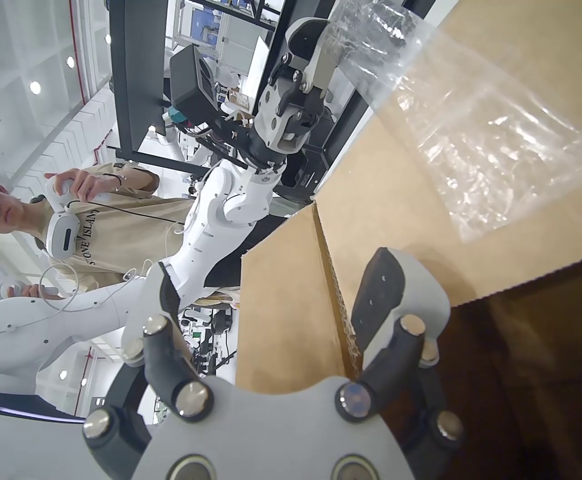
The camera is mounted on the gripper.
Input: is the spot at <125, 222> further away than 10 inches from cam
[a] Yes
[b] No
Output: [a] Yes
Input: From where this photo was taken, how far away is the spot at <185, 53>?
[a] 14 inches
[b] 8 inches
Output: [b] 8 inches
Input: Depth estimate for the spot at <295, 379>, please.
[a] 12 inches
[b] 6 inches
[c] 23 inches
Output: [b] 6 inches
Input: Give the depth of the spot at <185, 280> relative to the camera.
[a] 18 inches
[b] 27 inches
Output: [a] 18 inches
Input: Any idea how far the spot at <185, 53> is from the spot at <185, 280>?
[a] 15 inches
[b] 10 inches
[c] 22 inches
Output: [a] 15 inches
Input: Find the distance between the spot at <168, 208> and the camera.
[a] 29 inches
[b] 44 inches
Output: [a] 29 inches
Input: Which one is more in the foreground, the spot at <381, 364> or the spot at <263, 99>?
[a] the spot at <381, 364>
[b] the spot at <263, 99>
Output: [a] the spot at <381, 364>
